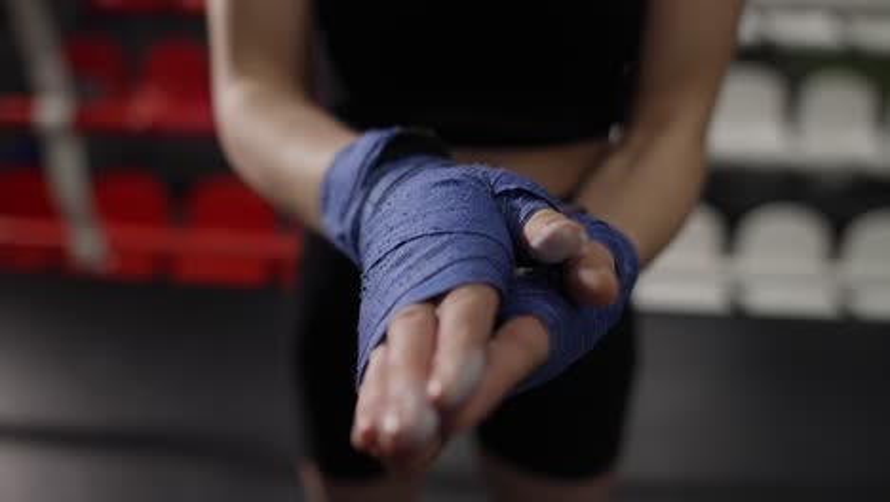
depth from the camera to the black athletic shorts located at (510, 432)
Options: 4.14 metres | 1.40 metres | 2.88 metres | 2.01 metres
1.40 metres
